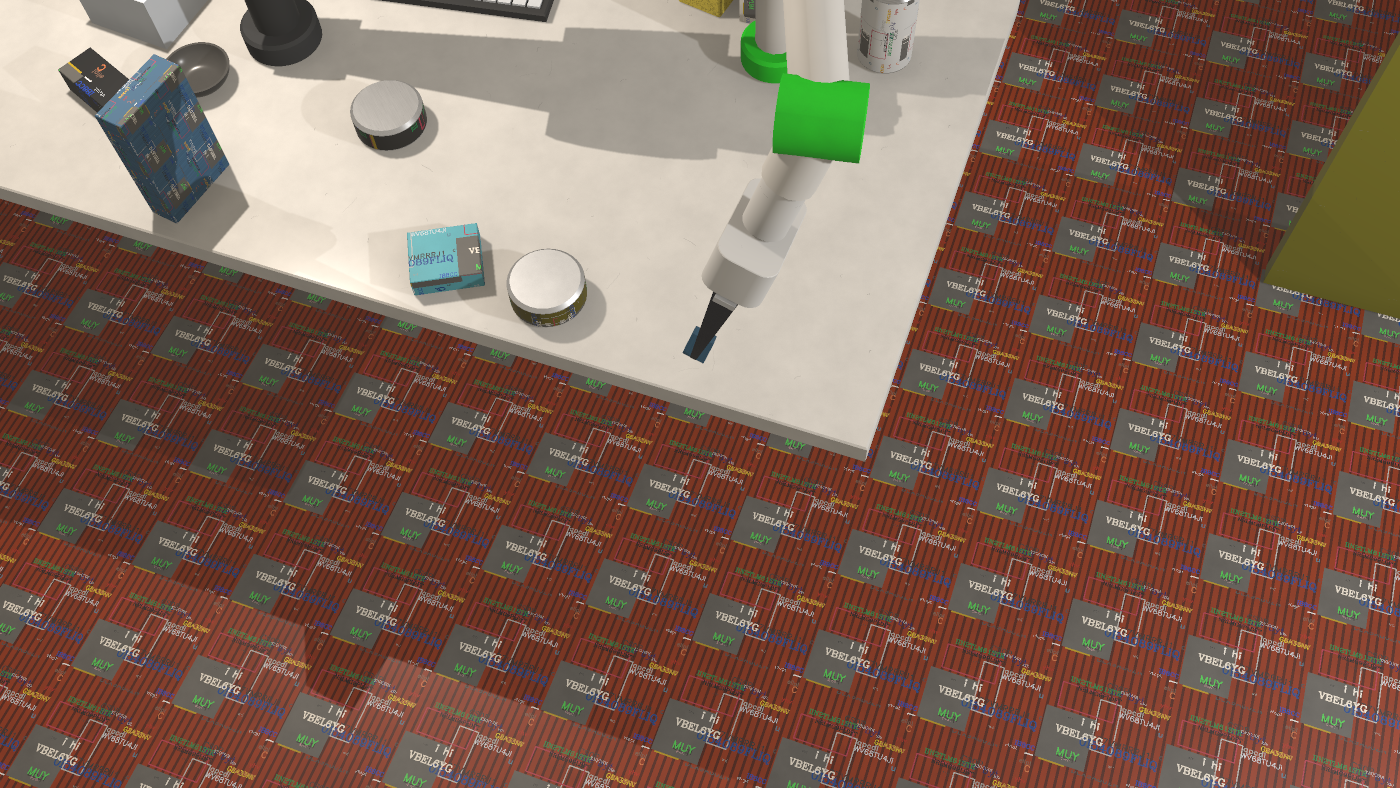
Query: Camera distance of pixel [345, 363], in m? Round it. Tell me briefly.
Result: Roughly 2.2 m.
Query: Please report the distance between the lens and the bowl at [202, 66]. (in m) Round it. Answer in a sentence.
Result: The depth is 1.7 m.
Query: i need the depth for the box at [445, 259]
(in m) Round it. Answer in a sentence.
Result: I'd say 1.5 m.
